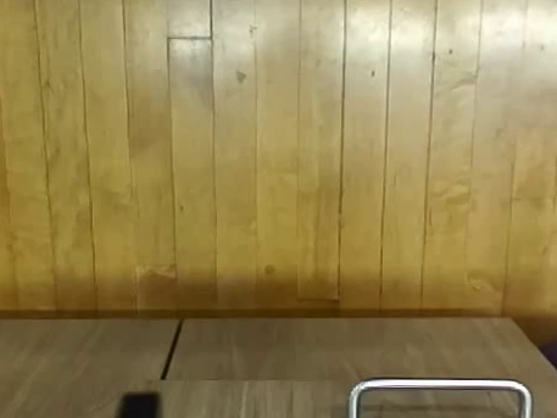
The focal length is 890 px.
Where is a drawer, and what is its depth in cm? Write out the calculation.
Position in the image: (317, 349)
Edge pixels: (176, 348), (539, 351)
Size in pixels = sqrt((539 - 176)**2 + (351 - 348)**2) = 363 px
True size ~ 43.0 cm
Depth = focal length * true size / size in pixels = 890 * 43.0 / 363 = 105.4 cm
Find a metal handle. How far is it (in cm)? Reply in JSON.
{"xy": [366, 385], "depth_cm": 52.1}
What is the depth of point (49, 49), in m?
1.19
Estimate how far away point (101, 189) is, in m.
1.24
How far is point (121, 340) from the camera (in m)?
1.11
